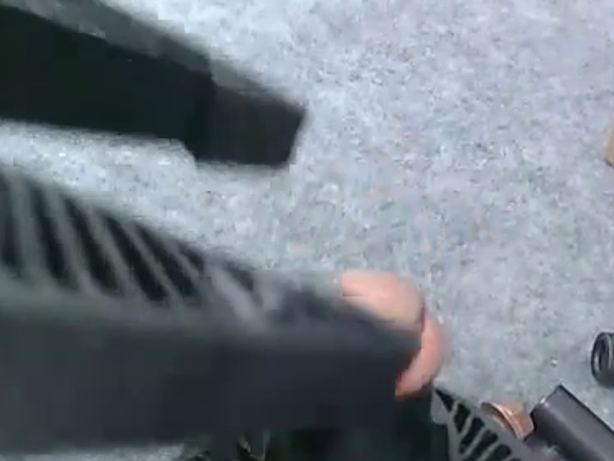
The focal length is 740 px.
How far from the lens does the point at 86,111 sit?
11.3 cm

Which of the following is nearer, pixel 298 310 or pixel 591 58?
pixel 298 310

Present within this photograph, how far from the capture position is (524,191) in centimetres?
31.8

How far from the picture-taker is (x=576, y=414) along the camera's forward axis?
23.0 cm

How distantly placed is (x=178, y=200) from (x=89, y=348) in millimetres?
246

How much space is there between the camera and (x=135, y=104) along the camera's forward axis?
11.3 cm

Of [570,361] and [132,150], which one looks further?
[132,150]

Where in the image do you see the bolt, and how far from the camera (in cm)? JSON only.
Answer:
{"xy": [430, 354], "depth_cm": 9.8}

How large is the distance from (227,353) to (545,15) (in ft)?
1.278

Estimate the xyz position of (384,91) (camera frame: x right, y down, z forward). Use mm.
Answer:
(37, -67, 358)

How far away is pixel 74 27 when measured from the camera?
0.104 meters

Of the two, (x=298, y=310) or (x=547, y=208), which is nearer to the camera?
(x=298, y=310)

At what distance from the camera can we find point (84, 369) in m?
0.064

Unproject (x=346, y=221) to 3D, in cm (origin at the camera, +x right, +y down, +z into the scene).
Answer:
(1.6, -0.4, 30.2)

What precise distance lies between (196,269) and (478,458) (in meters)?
0.053

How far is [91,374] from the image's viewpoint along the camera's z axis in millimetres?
64

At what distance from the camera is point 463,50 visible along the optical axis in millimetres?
382

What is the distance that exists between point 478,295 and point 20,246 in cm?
23.2
